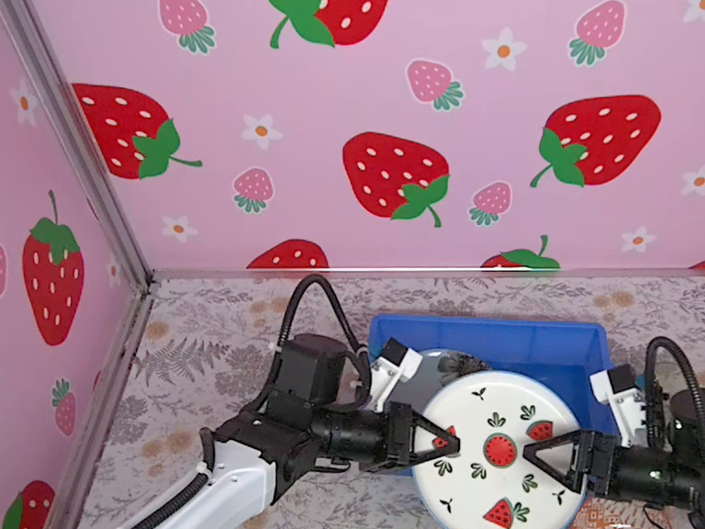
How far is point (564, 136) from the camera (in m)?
1.069
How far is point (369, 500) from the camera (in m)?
0.962
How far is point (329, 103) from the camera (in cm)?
101.8
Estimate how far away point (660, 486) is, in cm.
68.1
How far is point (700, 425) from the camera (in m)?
0.604
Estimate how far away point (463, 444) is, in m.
0.774
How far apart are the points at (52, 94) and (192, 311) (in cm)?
39.9
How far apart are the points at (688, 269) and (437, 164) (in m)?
0.539
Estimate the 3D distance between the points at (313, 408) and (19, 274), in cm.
54.3
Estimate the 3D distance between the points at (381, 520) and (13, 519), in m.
0.496
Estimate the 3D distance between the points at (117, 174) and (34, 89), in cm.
18.4
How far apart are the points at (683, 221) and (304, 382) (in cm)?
82.8
